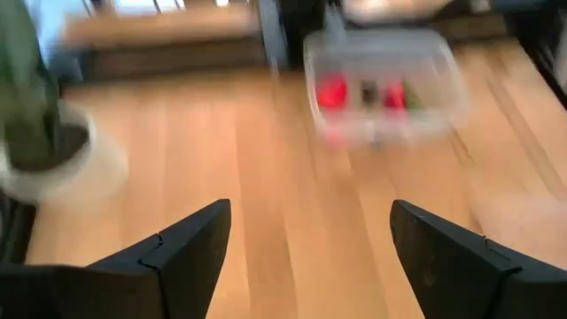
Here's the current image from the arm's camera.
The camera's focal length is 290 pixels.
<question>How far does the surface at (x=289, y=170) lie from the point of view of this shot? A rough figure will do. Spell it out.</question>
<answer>Fourteen inches</answer>
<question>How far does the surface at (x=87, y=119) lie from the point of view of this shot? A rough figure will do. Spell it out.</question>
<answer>Twelve inches</answer>
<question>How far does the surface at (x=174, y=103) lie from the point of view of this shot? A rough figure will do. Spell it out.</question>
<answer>Sixteen inches</answer>
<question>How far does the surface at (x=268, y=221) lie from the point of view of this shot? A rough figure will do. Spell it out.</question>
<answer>Thirteen inches</answer>
